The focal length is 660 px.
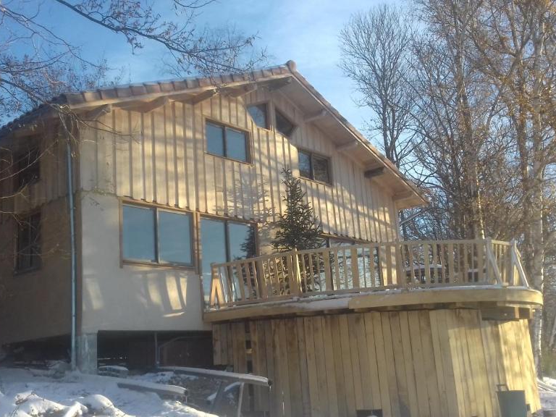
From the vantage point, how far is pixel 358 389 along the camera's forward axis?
1120cm

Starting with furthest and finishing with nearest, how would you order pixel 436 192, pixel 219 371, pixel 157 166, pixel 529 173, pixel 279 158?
1. pixel 436 192
2. pixel 529 173
3. pixel 279 158
4. pixel 157 166
5. pixel 219 371

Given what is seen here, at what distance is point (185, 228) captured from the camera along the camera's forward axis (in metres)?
12.9

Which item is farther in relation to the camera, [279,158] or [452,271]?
[279,158]

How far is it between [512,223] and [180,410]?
1361 cm

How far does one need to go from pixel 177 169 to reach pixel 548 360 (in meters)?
16.3

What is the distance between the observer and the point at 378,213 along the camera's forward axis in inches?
720

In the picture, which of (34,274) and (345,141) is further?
(345,141)

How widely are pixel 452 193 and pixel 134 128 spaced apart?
11.3 metres

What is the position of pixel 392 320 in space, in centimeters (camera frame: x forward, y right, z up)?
(1122, 194, -190)

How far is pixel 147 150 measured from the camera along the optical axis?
1254 cm

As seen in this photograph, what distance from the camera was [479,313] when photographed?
1141cm

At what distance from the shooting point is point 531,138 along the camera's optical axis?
1880 cm

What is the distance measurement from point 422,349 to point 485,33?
12.5 m

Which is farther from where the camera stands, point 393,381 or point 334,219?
point 334,219

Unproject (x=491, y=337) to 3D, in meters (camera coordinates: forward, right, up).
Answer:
(11.58, 3.73, -2.25)

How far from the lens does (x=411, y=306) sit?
36.3 feet

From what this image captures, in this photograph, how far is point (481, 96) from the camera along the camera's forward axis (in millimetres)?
20114

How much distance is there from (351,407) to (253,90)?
755 centimetres

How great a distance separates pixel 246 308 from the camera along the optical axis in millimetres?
12008

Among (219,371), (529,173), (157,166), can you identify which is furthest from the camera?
(529,173)

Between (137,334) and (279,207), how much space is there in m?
4.62

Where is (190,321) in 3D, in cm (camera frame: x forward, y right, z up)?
(1258, -167, -216)
